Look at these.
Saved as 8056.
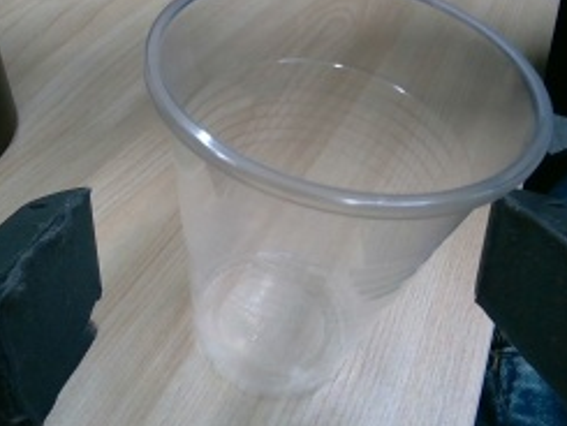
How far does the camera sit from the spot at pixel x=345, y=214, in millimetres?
Somewhere near 68 mm.
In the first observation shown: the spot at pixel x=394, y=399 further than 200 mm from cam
no
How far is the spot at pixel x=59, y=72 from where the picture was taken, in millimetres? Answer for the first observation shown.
Depth: 228 mm.
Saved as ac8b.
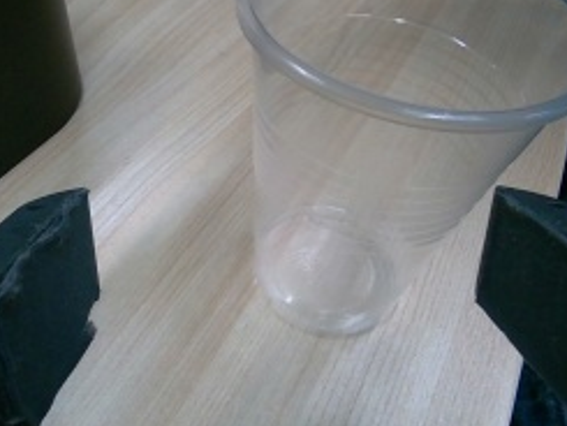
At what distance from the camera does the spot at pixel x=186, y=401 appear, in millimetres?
The spot at pixel x=186, y=401 sits about 138 mm away.
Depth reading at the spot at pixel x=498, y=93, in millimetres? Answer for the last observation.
About 133 mm.
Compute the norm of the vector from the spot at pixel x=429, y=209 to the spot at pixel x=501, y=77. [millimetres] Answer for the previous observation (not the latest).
Roughly 54 mm in a straight line.
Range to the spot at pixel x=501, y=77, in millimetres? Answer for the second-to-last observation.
108 mm from the camera.
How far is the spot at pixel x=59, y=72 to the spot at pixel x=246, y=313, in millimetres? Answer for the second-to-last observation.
That's roughly 175 mm.
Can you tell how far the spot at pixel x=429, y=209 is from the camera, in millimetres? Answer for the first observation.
Approximately 69 mm.
